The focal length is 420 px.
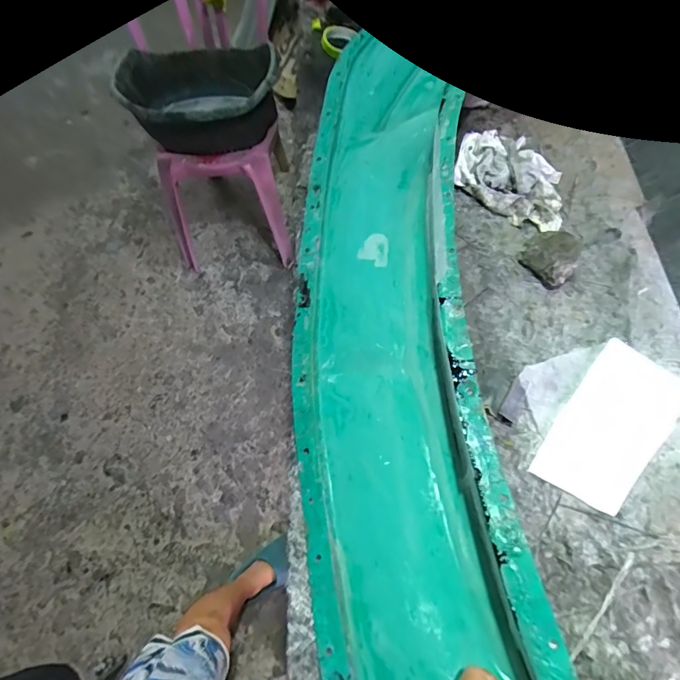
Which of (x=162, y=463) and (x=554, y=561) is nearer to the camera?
(x=554, y=561)

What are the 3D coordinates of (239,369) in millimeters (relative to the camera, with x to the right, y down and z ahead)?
(-359, 104, 1499)

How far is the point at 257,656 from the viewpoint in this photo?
113.8 cm

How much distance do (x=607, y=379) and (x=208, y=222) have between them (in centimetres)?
161.1

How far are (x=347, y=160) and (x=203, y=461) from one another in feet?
3.445

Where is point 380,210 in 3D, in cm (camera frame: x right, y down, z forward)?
(7.0, -22.4, 72.1)

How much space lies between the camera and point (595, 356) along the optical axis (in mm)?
655

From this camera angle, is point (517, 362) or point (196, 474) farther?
point (196, 474)

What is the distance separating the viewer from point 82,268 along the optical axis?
5.673 feet

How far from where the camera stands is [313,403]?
1.942 ft

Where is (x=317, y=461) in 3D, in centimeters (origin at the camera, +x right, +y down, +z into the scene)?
(-3.1, 16.2, 55.8)

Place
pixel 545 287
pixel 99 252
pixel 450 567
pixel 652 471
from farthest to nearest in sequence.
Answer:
pixel 99 252
pixel 545 287
pixel 652 471
pixel 450 567

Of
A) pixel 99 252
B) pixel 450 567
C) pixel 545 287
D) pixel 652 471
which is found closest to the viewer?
pixel 450 567

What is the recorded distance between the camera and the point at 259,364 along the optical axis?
1510mm

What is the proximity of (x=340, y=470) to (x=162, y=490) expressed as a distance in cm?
100.1

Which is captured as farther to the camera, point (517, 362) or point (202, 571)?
point (202, 571)

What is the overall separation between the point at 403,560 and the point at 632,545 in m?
0.299

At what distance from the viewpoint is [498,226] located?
2.560 feet

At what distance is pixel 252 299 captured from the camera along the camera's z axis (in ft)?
5.337

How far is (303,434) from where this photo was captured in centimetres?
57.7

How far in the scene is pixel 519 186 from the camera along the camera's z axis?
777 mm

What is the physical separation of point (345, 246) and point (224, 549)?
1023 millimetres

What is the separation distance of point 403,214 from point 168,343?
115.5 cm
